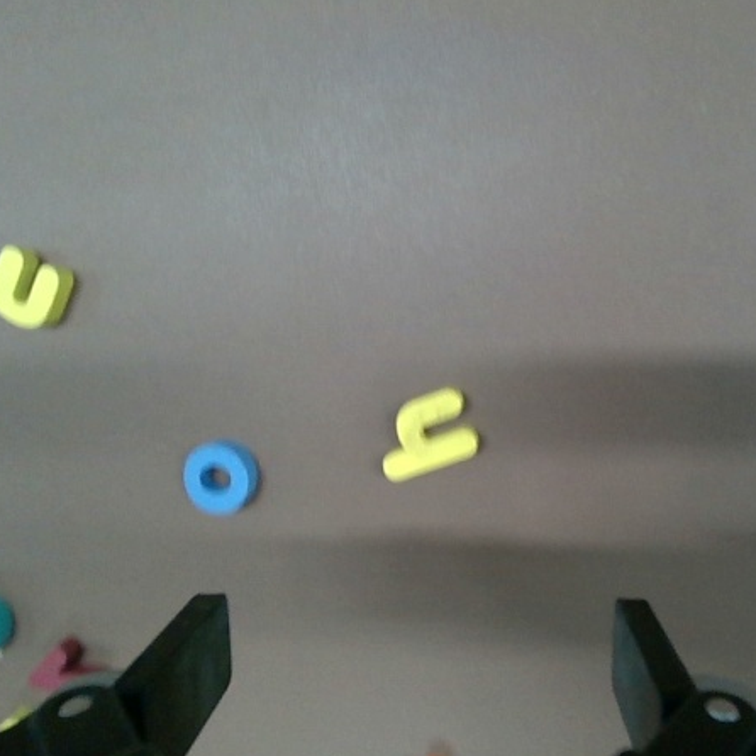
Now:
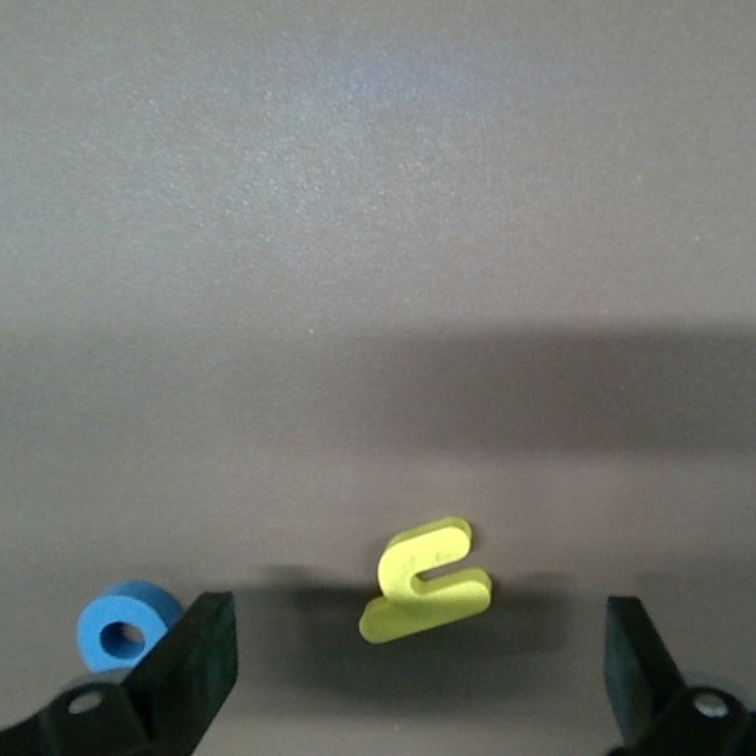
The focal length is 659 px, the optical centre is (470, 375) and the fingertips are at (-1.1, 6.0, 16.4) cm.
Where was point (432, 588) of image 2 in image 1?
[434, 441]
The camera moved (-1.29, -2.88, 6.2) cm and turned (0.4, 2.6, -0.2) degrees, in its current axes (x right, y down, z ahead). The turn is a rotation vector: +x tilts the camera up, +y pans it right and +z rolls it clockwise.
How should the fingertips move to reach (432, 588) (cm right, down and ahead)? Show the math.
Match in image 1: (434, 441)
Lens distortion: small
With the camera's turn undone = (434, 441) rotated by (-0.4, -2.6, 0.2) degrees = (404, 446)
Shift in y = 446 − 588 = -142 px
Pixels from centre = 446 − 375 = 71 px
Depth = (focal length × move down − pixels from centre × move ahead) ÷ shift = (659 × (-2.88) − 71 × 6.2) ÷ (-142) = (-1897.92 − 440.2) ÷ (-142) = -2338.12 ÷ (-142) = 16.5 cm
Right of the camera = (x − centre x) × depth ÷ focal length = (432 − 470) × 16.5 ÷ 659 = -1.0 cm
Down from the camera = (y − centre y) × depth ÷ focal length = (588 − 375) × 16.5 ÷ 659 = 5.3 cm
From the fingertips = (right, down, depth) − fingertips = (-1.0, 5.3, 16.5) − (-1.1, 6.0, 16.4) = (0.1, -0.7, 0.1) cm
Is that point where the fingertips would close? yes
